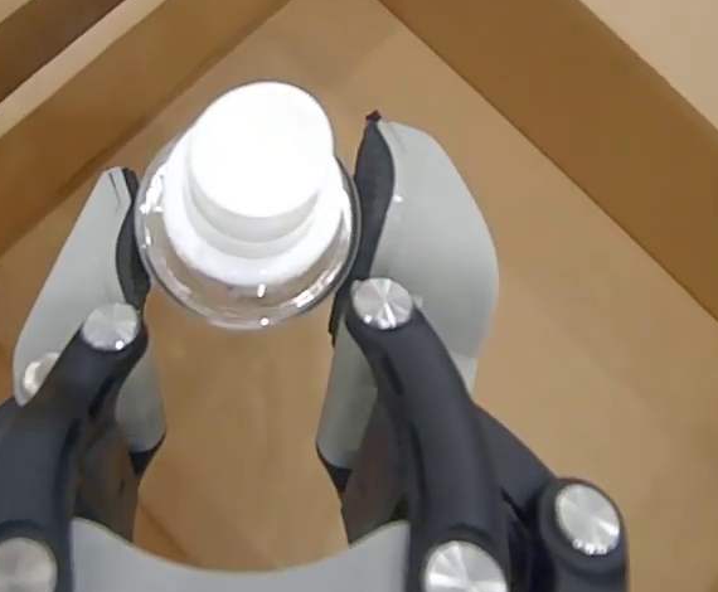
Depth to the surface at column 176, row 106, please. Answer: 220 mm
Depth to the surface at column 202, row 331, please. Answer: 221 mm
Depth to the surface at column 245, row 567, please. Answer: 221 mm
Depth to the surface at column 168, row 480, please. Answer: 217 mm
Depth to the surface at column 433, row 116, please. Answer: 244 mm
